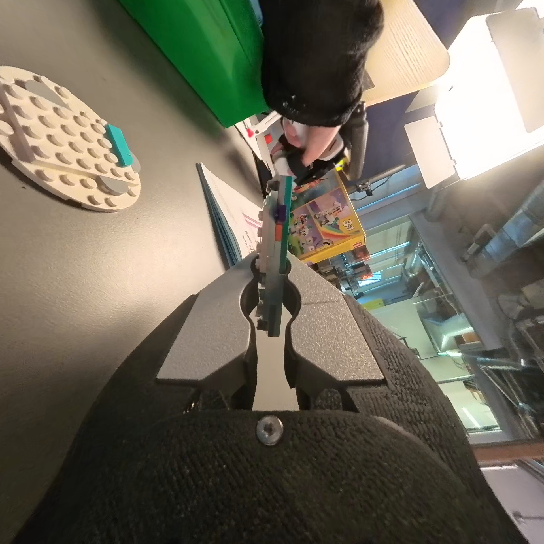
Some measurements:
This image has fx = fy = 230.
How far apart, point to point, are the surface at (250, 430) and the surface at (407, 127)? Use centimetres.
approx. 77.1 centimetres

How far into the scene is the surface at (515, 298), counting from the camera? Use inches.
approx. 134.0 inches

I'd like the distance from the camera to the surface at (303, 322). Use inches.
approx. 3.3 inches

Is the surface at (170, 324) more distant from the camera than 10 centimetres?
no

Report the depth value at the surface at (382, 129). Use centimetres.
approx. 171.5 centimetres

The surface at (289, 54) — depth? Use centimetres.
approx. 23.2 centimetres

